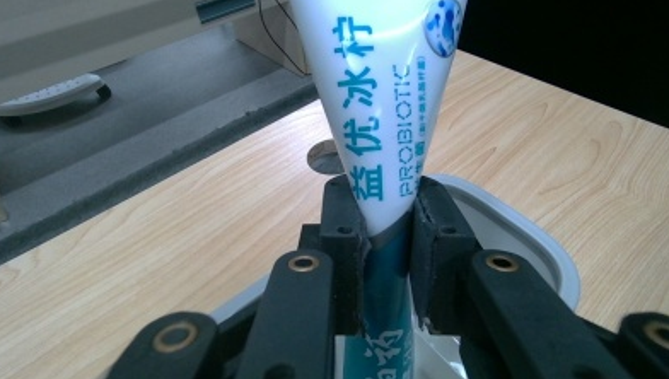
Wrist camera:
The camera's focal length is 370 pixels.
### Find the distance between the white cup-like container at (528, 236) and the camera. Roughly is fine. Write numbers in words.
Fourteen centimetres

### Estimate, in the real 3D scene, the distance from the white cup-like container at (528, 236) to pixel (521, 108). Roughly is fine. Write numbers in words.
Twenty-eight centimetres

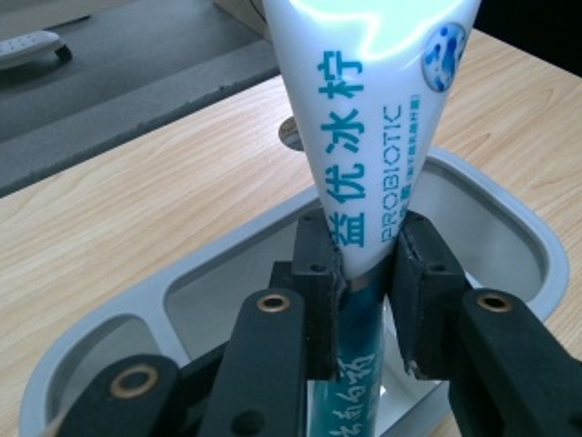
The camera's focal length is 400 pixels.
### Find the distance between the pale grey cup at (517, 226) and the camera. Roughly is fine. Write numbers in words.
Thirteen centimetres

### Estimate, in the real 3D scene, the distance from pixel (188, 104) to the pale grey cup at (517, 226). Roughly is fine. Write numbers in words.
One hundred thirty-five centimetres

